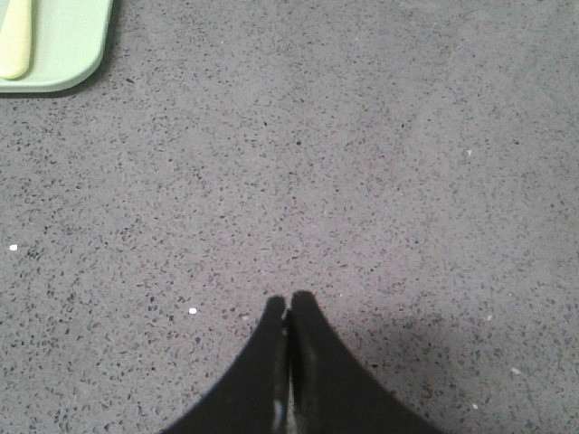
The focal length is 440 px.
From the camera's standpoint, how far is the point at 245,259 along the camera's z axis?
249 millimetres

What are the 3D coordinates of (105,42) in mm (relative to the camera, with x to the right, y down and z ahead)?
(-126, -114, 311)

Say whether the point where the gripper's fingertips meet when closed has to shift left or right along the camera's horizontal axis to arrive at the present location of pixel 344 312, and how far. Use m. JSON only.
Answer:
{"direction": "right", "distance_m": 0.028}

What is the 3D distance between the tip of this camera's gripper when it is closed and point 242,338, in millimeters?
120

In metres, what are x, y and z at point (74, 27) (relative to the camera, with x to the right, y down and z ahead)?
(-0.153, -0.129, 0.325)

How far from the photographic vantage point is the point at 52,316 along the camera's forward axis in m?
0.228

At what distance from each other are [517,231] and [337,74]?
0.159 m

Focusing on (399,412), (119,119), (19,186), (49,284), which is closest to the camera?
(399,412)

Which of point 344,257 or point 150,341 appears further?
point 344,257

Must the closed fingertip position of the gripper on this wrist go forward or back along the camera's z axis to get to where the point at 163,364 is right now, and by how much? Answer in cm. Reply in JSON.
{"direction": "forward", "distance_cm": 10.3}

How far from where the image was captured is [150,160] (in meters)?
0.277

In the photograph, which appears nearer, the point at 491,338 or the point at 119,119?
the point at 491,338

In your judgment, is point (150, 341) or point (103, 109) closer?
point (150, 341)

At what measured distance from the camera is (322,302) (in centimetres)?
24.0

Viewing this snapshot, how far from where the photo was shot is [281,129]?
0.966 feet

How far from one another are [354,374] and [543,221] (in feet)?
0.802

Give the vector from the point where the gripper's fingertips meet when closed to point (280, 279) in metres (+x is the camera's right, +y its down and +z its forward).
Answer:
(-0.006, 0.008, 0.128)

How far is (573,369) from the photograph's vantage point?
9.10 inches

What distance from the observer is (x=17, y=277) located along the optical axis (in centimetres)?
23.7

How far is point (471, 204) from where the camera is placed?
0.275 meters

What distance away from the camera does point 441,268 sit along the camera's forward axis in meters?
0.253

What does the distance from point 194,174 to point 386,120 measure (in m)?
0.134

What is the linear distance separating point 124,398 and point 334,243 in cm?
13.3

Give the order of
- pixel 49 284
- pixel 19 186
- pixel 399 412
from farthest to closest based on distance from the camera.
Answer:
1. pixel 19 186
2. pixel 49 284
3. pixel 399 412

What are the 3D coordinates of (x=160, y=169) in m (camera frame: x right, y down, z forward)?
(-0.077, -0.023, 0.274)

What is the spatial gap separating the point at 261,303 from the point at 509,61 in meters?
0.262

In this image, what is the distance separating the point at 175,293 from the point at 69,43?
0.202m
